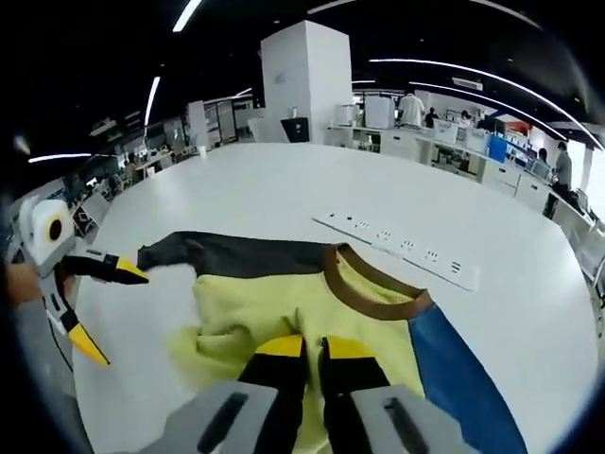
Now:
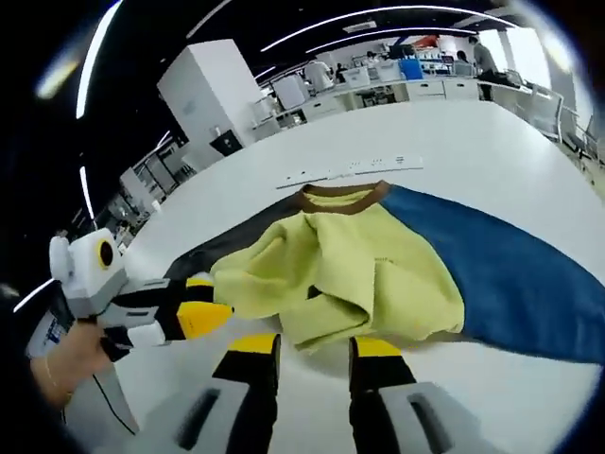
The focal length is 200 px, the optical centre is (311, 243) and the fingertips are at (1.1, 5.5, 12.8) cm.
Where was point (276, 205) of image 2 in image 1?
[301, 246]
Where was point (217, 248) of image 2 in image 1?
[219, 253]
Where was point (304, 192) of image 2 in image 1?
[338, 251]
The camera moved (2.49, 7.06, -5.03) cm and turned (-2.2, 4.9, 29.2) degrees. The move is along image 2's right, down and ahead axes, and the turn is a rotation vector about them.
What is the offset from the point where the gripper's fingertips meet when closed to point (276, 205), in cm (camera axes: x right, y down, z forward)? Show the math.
Match in image 1: (301, 246)
Lens distortion: small
Without the rotation = (301, 246) rotated by (2.2, -4.9, -29.2) degrees = (285, 247)
Shift in y = 247 - 205 = 42 px
Pixels from centre = 247 - 243 = 4 px
Depth = (focal length * move down - pixels from centre * move ahead) / shift = (200 * 7.06 - 4 * (-5.03)) / 42 = (1412 - (-20.12)) / 42 = 1432.12 / 42 = 34.1 cm
Right of the camera: about -6.2 cm
Down from the camera: about -6.5 cm
Offset = (right, down, depth) - fingertips = (-6.2, -6.5, 34.1) - (1.1, 5.5, 12.8) = (-7.3, -12.0, 21.3) cm
If I closed now, would that point be between the fingertips? no
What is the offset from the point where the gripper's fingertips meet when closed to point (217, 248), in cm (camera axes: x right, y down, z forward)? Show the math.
Match in image 1: (219, 253)
Lens distortion: too large to triangulate
Depth: about 32.3 cm
Right of the camera: about -16.5 cm
Down from the camera: about 0.9 cm
Offset = (right, down, depth) - fingertips = (-16.5, 0.9, 32.3) - (1.1, 5.5, 12.8) = (-17.6, -4.6, 19.5) cm
If I closed now, would that point be between the fingertips? no
